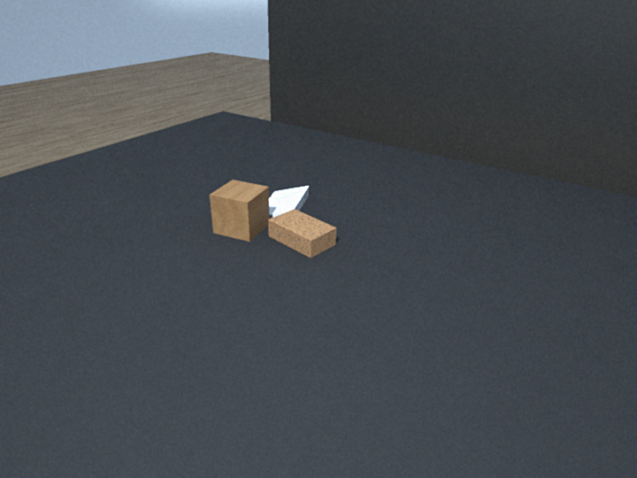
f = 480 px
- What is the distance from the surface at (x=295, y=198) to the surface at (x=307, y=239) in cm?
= 13
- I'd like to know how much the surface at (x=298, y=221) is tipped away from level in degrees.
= 0
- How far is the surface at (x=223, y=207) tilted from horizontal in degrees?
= 90
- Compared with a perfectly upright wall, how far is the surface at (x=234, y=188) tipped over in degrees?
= 90
